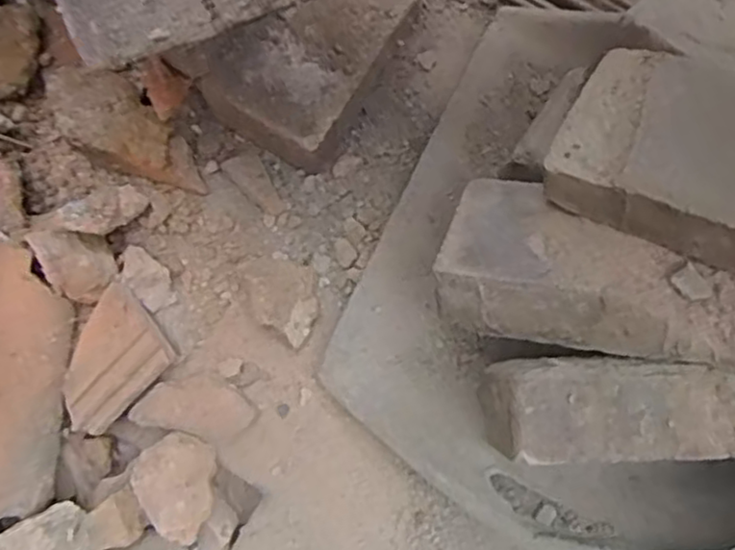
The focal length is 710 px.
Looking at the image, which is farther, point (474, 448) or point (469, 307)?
point (474, 448)

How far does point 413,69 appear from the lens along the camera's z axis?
617 millimetres

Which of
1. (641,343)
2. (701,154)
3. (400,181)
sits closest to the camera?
(701,154)

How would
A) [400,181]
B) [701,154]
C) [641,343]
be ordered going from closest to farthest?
1. [701,154]
2. [641,343]
3. [400,181]

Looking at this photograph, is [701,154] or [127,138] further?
[127,138]

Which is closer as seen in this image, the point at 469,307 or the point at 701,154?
the point at 701,154

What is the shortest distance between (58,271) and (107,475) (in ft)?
0.621

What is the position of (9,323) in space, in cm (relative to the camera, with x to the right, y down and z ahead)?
(-25.8, 3.5, 50.8)

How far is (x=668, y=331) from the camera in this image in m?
0.432

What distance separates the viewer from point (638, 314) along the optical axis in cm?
43.4

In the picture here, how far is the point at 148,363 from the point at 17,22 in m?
0.287

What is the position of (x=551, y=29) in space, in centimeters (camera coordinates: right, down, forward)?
(15.7, -20.9, 60.2)

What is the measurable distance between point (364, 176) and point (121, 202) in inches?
7.62

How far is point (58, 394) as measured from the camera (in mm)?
548

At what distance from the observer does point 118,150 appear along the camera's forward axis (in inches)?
20.98

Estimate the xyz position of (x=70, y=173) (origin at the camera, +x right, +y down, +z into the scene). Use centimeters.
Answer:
(-24.2, -8.3, 57.6)

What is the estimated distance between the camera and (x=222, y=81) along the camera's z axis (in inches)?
21.29

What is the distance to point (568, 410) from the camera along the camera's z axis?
0.441m

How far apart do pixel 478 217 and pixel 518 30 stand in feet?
0.683

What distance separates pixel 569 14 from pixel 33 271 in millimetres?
475

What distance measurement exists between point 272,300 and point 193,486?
146mm

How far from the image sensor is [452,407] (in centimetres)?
54.3

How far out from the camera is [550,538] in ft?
1.528
